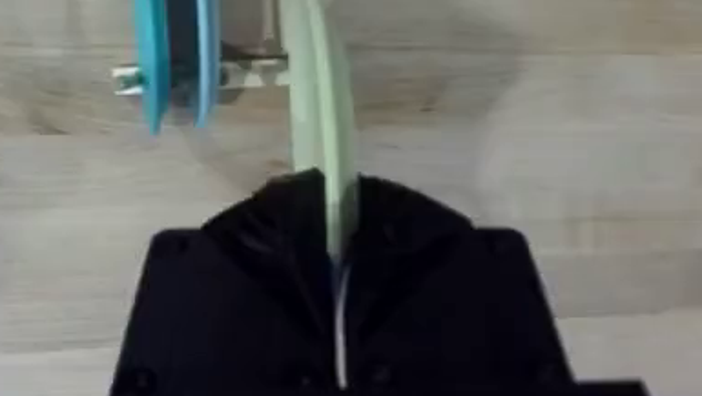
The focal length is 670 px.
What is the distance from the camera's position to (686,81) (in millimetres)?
453

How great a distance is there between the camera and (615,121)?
1.479 ft

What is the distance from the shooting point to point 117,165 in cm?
40.2

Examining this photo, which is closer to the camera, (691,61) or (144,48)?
(144,48)

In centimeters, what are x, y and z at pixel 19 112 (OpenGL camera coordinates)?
(-19.6, 5.1, -38.5)

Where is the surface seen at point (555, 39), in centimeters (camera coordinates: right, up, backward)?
(13.3, 10.4, -43.1)

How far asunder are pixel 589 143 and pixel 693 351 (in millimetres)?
180

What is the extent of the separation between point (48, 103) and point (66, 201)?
0.061 m

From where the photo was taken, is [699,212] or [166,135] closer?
[166,135]

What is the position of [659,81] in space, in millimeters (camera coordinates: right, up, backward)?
(207, 79, -450)

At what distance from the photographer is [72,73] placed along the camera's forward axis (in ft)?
1.263

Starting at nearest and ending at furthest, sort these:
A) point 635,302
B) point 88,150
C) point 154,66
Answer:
point 154,66 → point 88,150 → point 635,302

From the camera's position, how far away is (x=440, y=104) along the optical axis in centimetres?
42.8

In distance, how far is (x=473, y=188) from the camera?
445 millimetres

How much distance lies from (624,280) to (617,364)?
63mm

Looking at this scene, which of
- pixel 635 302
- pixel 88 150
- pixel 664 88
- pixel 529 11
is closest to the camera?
pixel 88 150

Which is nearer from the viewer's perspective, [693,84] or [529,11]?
[529,11]

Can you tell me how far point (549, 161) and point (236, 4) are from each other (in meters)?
0.229

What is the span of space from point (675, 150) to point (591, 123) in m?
0.066

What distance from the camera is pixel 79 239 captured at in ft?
1.343

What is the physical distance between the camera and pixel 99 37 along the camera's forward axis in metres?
0.383

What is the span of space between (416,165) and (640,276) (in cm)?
18.4

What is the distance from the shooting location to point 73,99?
389mm
